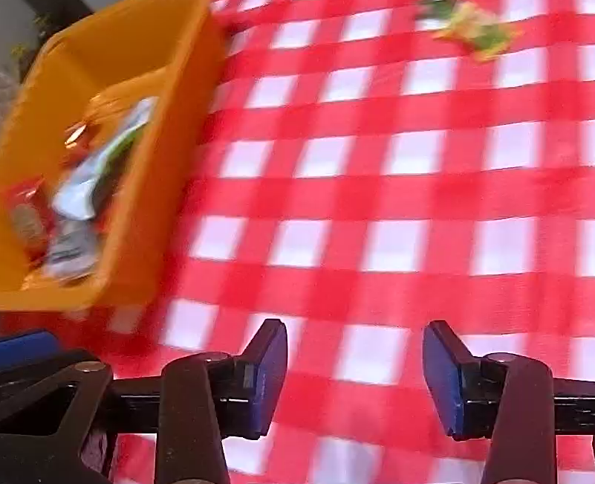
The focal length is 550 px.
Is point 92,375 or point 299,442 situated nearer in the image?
point 92,375

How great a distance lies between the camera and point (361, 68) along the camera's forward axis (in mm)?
344

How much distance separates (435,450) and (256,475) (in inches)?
3.51

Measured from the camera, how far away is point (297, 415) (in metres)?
0.259

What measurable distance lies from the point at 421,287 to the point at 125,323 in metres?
0.190

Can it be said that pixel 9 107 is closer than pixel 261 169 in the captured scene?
No

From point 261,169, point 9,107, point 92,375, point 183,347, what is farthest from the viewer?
point 9,107

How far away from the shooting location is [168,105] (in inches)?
12.54

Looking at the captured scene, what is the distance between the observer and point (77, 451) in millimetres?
66

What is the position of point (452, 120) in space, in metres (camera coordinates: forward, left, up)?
(0.290, -0.084, 0.066)

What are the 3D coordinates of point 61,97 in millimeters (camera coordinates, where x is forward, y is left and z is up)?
(473, 223, 129)

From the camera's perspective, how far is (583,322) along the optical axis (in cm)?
21.1

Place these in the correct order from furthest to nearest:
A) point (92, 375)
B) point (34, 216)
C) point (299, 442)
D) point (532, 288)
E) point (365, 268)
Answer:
point (34, 216)
point (365, 268)
point (299, 442)
point (532, 288)
point (92, 375)

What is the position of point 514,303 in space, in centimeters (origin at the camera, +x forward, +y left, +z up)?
(23.0, -9.4, -2.8)

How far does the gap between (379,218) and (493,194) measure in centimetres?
6.1

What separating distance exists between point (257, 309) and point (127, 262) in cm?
7.7

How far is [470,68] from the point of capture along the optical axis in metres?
0.300

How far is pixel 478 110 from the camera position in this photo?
0.284 m

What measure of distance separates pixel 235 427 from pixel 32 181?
0.373 metres

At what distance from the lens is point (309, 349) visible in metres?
0.272

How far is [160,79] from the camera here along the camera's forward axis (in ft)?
1.498

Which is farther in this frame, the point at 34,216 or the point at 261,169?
the point at 34,216

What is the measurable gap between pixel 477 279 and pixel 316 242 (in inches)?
3.62
